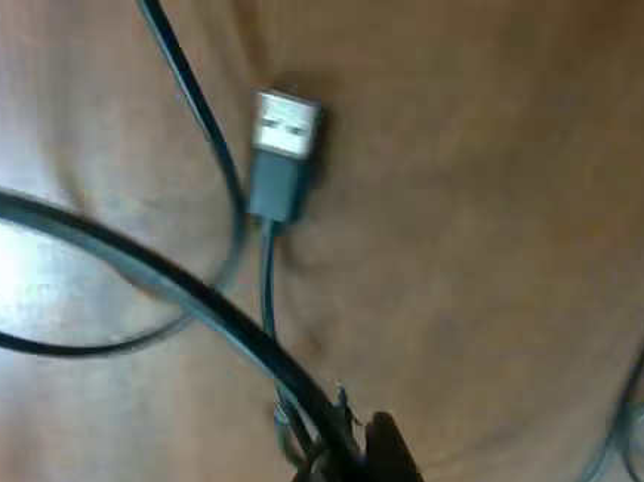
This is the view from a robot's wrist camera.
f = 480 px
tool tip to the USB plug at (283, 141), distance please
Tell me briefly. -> Straight-line range from the fingertips to the USB plug at (283, 141): 2.7in.
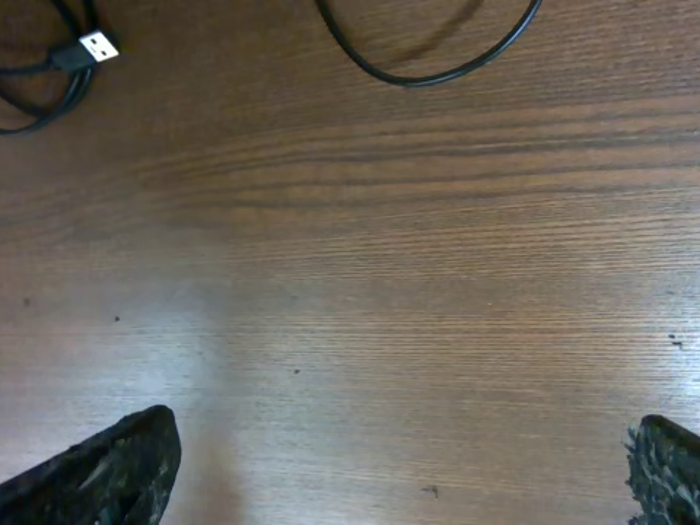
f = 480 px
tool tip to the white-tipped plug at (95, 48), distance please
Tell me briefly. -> Straight-line range from the fingertips to the white-tipped plug at (95, 48): 9.5in.
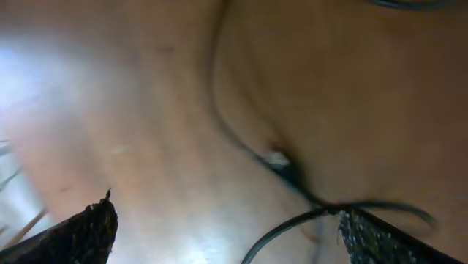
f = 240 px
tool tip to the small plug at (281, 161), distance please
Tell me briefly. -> Straight-line range from the fingertips to the small plug at (281, 161): 3.4in.
